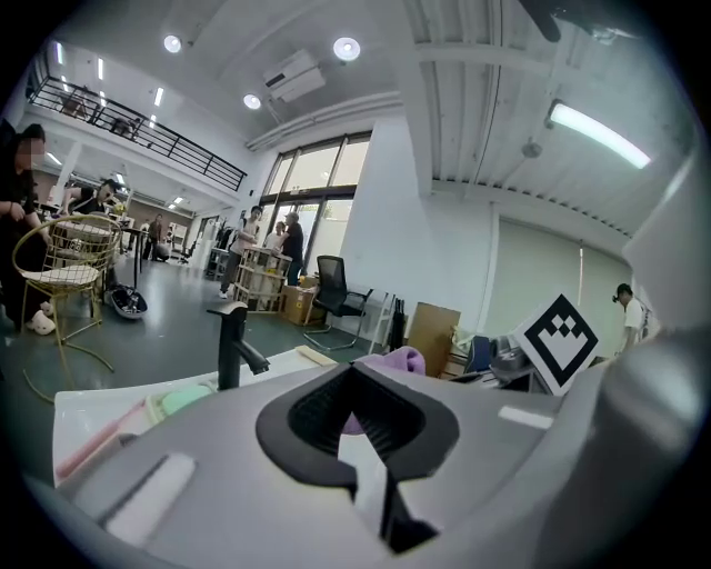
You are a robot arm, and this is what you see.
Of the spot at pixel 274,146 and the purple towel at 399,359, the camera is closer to the purple towel at 399,359.
